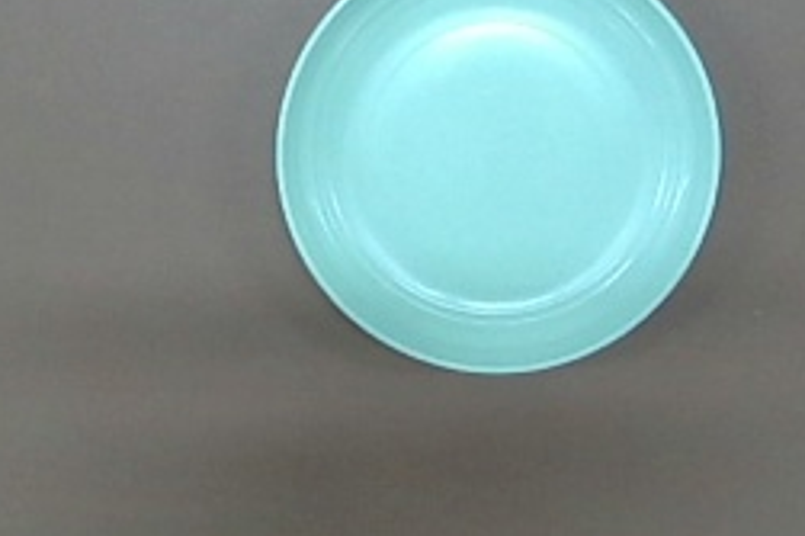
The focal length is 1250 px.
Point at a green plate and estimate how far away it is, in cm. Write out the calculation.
Location: (498, 152)
Opposite edges: (277, 152), (720, 152)
Apparent span = 720 - 277 = 443 px
True span ≈ 19.7 cm
Depth = focal length * true span / apparent span = 1250 * 19.7 / 443 = 55.6 cm
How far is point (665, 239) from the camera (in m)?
0.563
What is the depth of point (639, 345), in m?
0.587
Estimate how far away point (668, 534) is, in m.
0.597
